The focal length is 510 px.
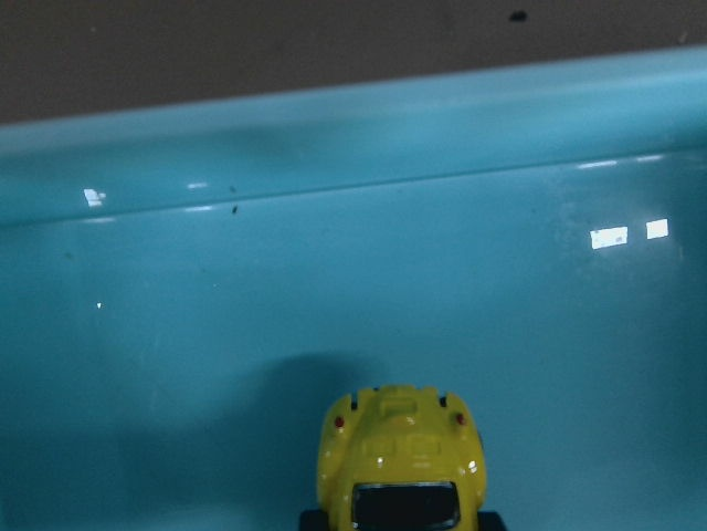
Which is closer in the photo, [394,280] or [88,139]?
[88,139]

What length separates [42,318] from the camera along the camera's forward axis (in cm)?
17.8

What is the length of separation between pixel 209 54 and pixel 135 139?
0.110 metres

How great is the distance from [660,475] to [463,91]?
177mm

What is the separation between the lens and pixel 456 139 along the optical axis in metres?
0.106

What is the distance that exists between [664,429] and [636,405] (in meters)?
0.014

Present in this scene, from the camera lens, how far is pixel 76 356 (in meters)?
0.180

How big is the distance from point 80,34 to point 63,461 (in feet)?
0.488

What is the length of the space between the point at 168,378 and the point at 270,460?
47 millimetres

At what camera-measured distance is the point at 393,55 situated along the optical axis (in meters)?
0.172

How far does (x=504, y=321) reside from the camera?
180 millimetres

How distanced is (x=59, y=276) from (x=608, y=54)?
0.203 meters

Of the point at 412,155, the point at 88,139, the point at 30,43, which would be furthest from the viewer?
the point at 30,43

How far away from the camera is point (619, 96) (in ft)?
0.269

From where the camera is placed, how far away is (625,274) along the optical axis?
17.8cm

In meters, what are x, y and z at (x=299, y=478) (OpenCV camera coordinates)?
(-0.020, 0.077, 0.184)

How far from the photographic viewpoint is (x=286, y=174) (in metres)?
0.136

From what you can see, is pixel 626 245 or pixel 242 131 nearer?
pixel 242 131

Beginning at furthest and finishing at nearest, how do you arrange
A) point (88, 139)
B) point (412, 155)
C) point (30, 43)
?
point (30, 43) → point (412, 155) → point (88, 139)

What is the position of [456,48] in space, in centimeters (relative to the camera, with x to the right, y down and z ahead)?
(3.4, -7.3, 17.2)

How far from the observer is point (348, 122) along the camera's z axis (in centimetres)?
7.8

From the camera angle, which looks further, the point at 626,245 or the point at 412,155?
the point at 626,245

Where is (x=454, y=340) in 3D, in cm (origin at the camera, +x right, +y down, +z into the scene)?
(3.5, 2.7, 18.0)
